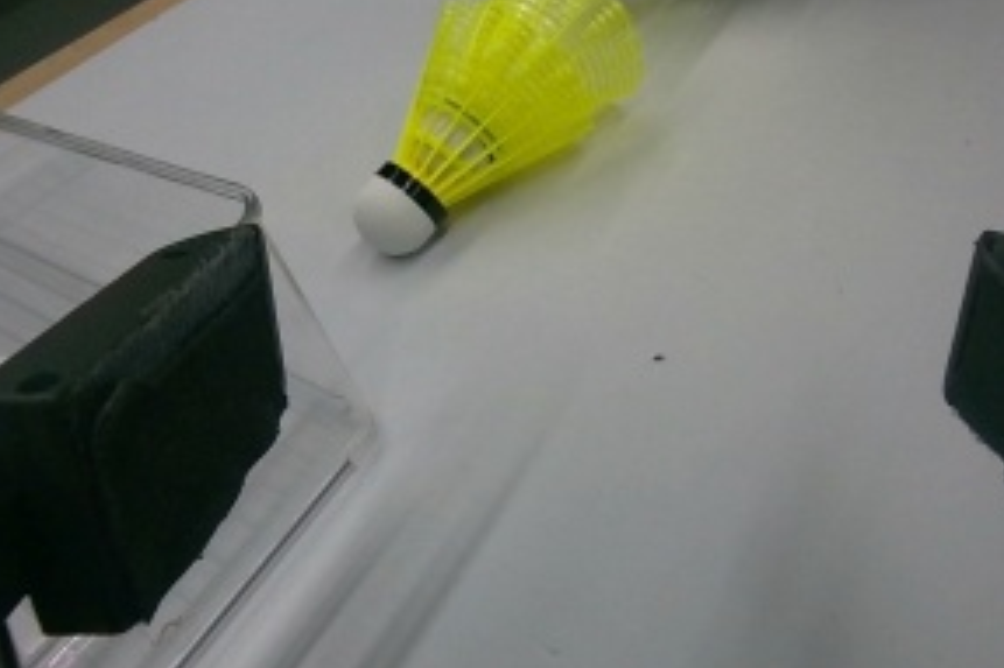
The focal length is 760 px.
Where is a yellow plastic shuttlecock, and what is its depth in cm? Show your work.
Pixel: (536, 50)
Edge pixels: (435, 44), (526, 163)
Span in pixels = sqrt((526 - 435)^2 + (163 - 44)^2) = 150 px
Real span: about 4.9 cm
Distance = focal length * real span / span in pixels = 760 * 4.9 / 150 = 24.8 cm
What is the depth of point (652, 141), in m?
0.27
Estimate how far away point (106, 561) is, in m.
0.07
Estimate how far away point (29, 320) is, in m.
0.26
